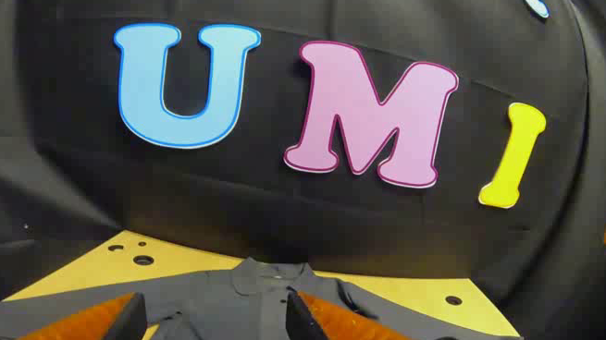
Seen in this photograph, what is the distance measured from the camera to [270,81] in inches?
24.10

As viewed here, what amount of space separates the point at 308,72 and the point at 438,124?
0.328m

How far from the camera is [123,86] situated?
576 mm

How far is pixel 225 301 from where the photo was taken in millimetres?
534

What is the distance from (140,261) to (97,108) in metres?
0.452

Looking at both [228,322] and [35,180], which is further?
[35,180]

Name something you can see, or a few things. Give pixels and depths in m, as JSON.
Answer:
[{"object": "black cloth wall", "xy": [71, 103], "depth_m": 0.580}, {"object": "yellow tabletop", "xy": [181, 260], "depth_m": 0.651}]

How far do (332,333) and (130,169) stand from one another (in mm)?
709

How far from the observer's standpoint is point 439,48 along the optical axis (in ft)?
1.915

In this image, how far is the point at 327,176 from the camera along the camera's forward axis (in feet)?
2.256

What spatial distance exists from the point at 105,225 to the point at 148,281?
34.6 cm

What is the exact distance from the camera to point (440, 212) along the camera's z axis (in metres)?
0.730

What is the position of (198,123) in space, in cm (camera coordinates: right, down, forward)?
(-22.8, -11.9, 61.8)

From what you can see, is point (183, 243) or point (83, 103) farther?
point (183, 243)

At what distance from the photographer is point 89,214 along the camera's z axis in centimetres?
68.9

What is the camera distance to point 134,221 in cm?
72.2

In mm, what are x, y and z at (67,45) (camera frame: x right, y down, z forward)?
(-593, -388, 530)

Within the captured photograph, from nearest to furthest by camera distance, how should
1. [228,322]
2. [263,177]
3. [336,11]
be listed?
[228,322], [336,11], [263,177]
